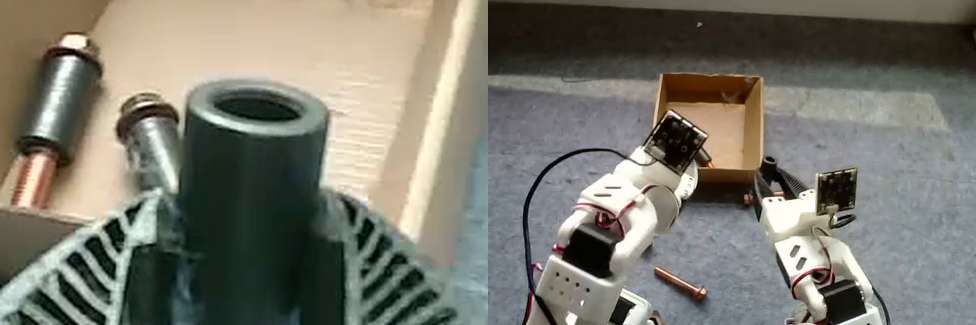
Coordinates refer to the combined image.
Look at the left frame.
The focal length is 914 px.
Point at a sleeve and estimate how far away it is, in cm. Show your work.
Location: (253, 163)
Endpoints: (183, 224), (311, 235)
Span in the image = √((311 - 183)² + (235 - 224)²) = 128 px
Real span ≈ 1.5 cm
Depth = focal length · real span / span in the image = 914 · 1.5 / 128 = 10.7 cm
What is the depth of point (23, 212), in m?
0.222
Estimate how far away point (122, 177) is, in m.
0.282
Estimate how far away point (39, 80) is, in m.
0.301
